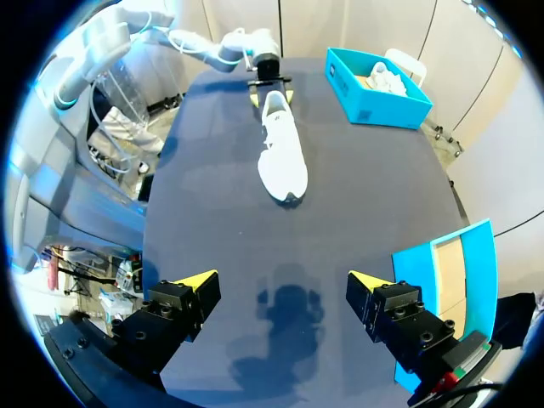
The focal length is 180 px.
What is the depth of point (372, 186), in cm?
42.0
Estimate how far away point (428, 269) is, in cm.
22.3
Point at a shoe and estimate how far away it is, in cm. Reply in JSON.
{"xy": [282, 169], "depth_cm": 35.9}
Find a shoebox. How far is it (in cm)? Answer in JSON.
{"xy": [369, 106], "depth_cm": 42.6}
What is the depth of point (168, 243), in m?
0.384
